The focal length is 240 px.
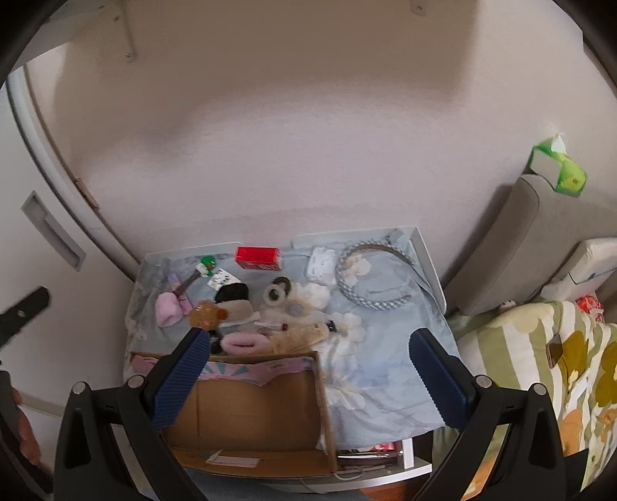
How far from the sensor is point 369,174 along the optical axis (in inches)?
13.69

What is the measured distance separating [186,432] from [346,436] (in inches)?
10.64

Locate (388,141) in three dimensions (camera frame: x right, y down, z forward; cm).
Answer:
(11.9, -17.3, 29.7)

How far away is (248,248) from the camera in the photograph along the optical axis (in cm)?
44.3

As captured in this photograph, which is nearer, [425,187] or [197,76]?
[197,76]

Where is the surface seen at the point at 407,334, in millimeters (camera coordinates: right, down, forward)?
(172, 125, 360)

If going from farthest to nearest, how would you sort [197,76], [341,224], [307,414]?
[341,224]
[307,414]
[197,76]

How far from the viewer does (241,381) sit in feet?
1.119

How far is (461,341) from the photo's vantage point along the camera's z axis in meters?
0.503

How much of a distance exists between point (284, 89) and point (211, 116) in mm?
108

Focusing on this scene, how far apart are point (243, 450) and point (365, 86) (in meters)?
0.549

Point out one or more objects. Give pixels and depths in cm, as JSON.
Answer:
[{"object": "table", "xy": [386, 370], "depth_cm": 33.0}]

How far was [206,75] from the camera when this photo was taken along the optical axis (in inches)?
8.42

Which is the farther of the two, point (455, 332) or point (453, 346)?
point (455, 332)

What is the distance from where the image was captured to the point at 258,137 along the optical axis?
300 mm

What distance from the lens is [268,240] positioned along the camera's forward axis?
0.471 m

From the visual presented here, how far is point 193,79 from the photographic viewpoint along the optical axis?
215 mm

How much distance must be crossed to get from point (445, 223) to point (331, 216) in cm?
25.5
